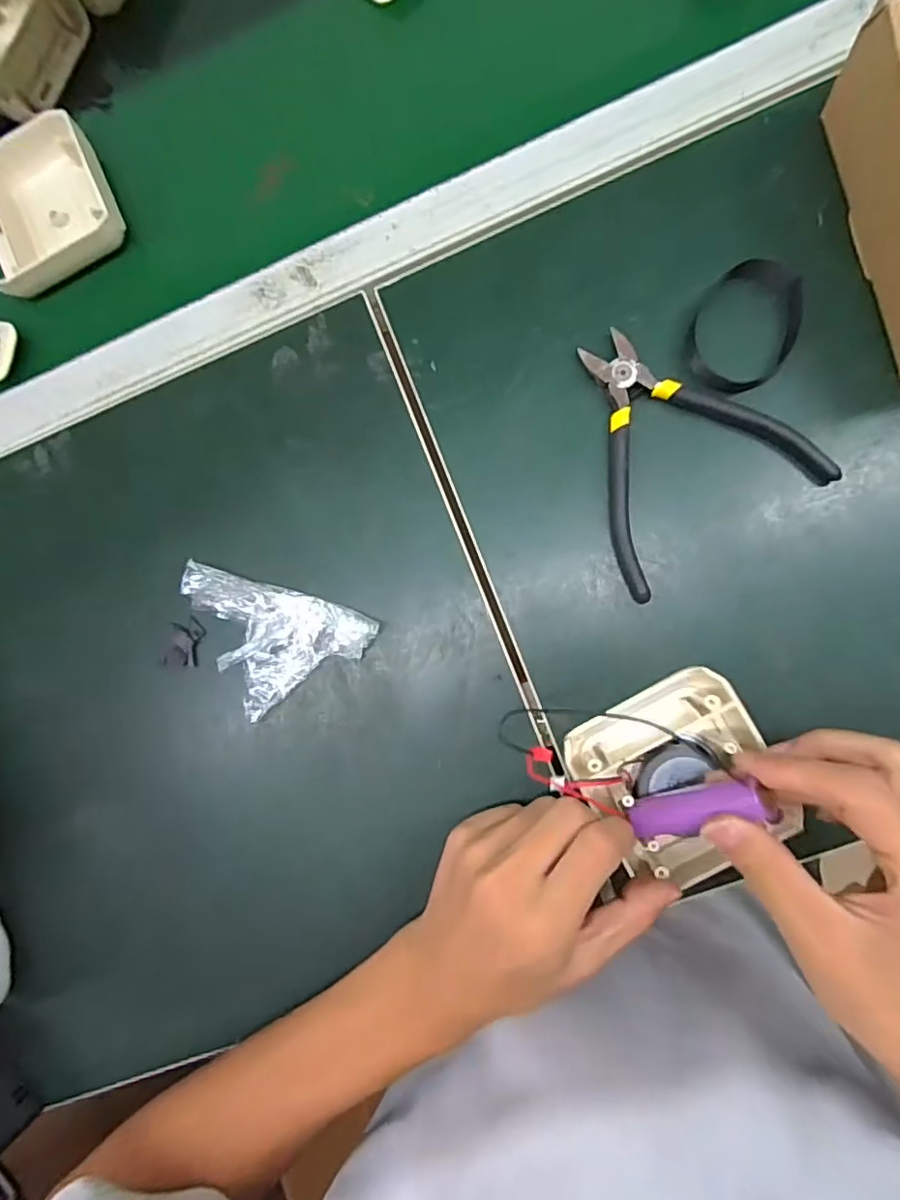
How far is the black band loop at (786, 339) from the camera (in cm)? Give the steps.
Opposite edges: (744, 260), (744, 392)
Real size across the line of sight ≈ 7.3 cm
Size in the image = 392 - 260 = 132 px
Focal length ≈ 580 px
Depth = focal length · real size / size in the image = 580 · 7.3 / 132 = 32.1 cm
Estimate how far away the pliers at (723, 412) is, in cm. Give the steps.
Opposite edges: (578, 350), (840, 477)
Real size across the line of sight ≈ 16.4 cm
Size in the image = √((840 - 578)² + (477 - 350)²) = 291 px
Depth = focal length · real size / size in the image = 580 · 16.4 / 291 = 32.7 cm
